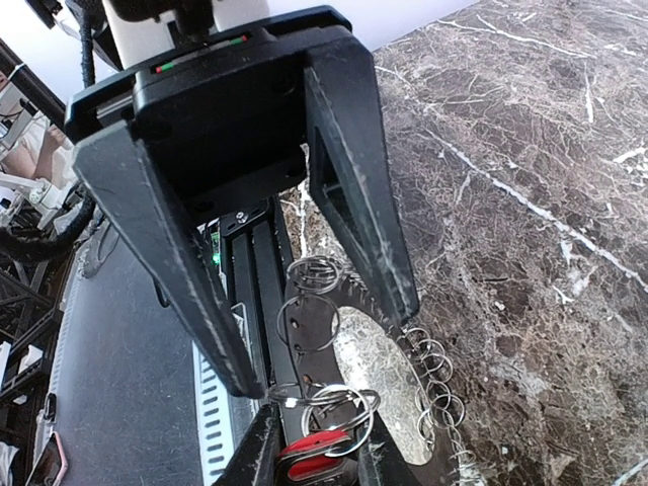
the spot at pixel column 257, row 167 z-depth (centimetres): 12.6
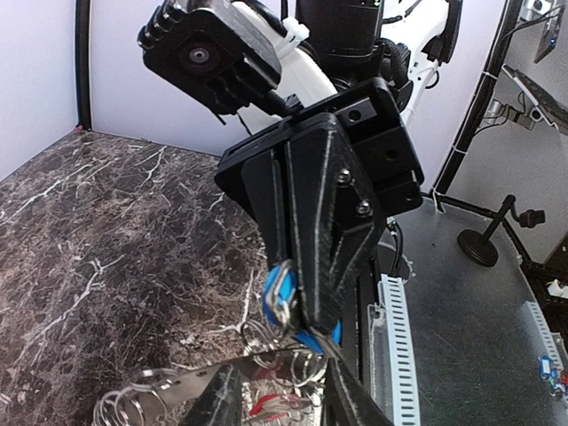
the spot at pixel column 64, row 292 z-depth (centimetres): 33.5
